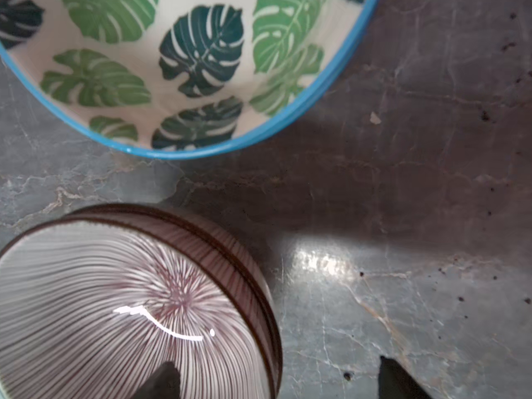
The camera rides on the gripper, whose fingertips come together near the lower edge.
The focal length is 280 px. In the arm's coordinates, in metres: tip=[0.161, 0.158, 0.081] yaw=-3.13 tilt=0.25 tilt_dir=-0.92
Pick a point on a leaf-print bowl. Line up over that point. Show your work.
Leaf-print bowl: at (178, 66)
Going straight down, the gripper lands at: (275, 378)
Error right in the picture ≈ -0.049 m
Error up in the picture ≈ 0.101 m
Picture right, in the arm's axes = (cos(yaw), sin(yaw)) = (cos(-3.13), sin(-3.13)) = (-1.000, -0.012)
Picture up, in the arm's axes = (-sin(yaw), cos(yaw)) = (0.012, -1.000)
Move = error right × picture right + error up × picture up = -0.049 × (-1.000, -0.012) + 0.101 × (0.012, -1.000) = (0.050, -0.100) m
New position = tip + move = (0.161, 0.158) + (0.050, -0.100) = (0.211, 0.058) m
Length of the move = √(0.050² + (-0.100)²) = 0.112 m
Lined up already (within 0.02 m)? 0.112 ≥ 0.02, so no
